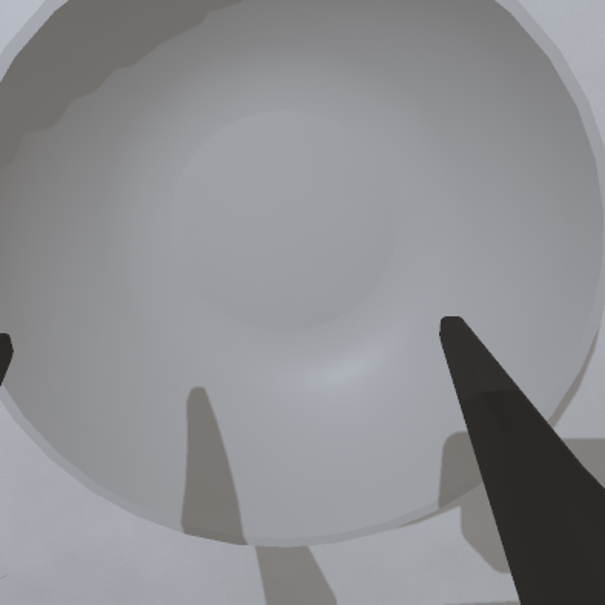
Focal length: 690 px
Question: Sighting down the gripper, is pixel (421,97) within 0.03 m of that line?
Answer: no

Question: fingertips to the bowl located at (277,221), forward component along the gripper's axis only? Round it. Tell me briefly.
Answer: It's 0.09 m.

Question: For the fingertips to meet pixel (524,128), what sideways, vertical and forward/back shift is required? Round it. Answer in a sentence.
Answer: Shift 0.08 m to the right, 0.02 m up and 0.07 m forward.

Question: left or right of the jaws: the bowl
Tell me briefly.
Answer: The answer is right.

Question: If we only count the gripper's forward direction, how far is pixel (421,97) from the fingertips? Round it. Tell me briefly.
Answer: 0.08 m ahead.

